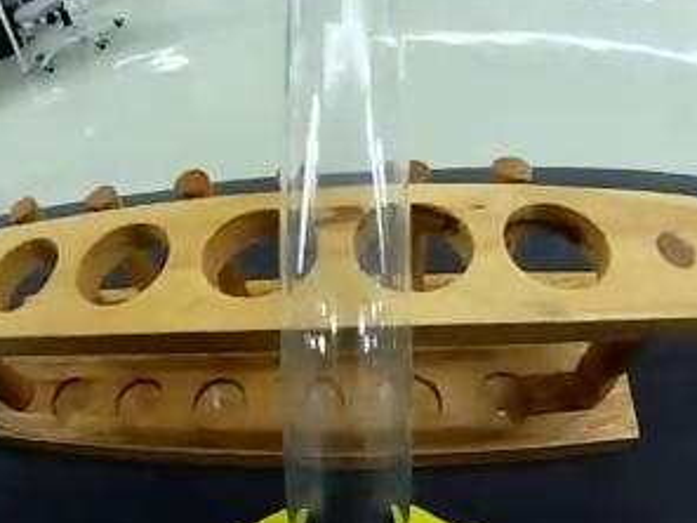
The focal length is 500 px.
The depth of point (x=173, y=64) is 213.0 cm.
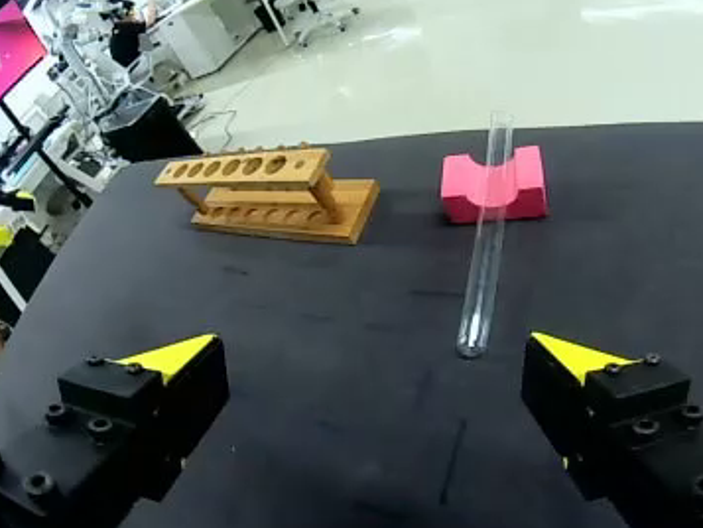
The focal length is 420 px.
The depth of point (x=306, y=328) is 34.0 cm.
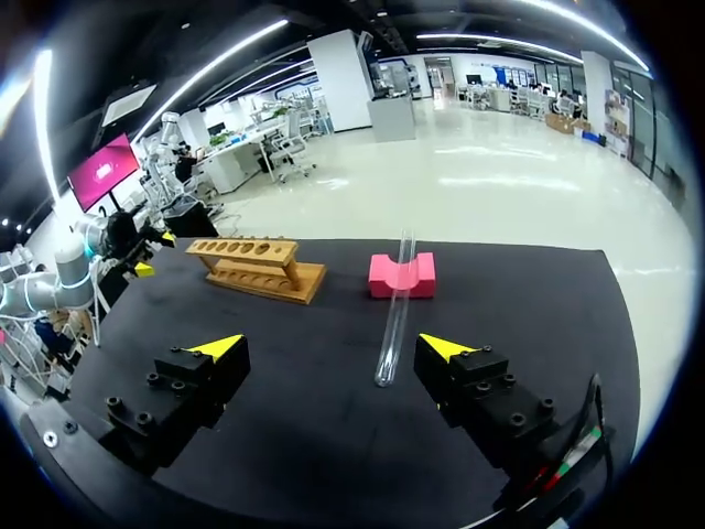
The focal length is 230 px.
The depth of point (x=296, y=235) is 200.7 cm.
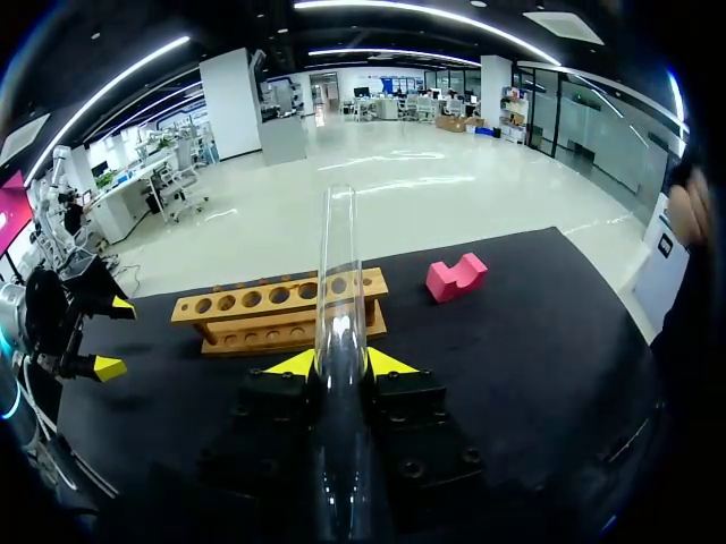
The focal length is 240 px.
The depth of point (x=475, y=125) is 460.0 cm.
